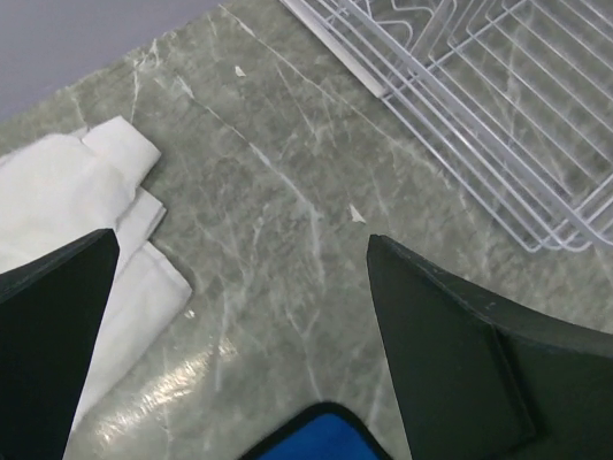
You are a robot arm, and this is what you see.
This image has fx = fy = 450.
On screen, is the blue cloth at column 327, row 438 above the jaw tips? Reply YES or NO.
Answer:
NO.
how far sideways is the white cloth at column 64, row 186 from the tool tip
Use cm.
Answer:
Approximately 16.5 cm left.
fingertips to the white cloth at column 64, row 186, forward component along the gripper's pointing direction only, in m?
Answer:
Roughly 0.167 m ahead of the tips.
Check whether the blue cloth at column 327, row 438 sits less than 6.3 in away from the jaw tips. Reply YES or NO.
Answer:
NO
